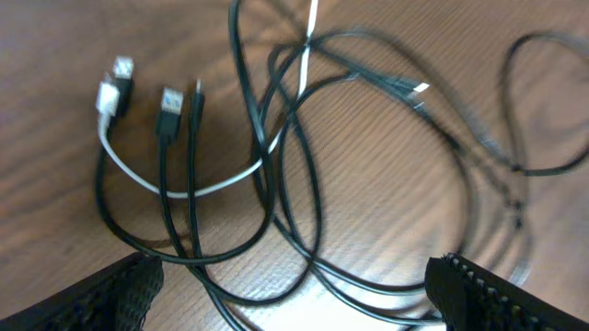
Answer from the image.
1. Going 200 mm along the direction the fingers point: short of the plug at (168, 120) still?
Nope.
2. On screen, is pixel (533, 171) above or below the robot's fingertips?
Above.
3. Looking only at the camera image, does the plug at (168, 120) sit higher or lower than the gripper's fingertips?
Higher.
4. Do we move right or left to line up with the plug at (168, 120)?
Left.
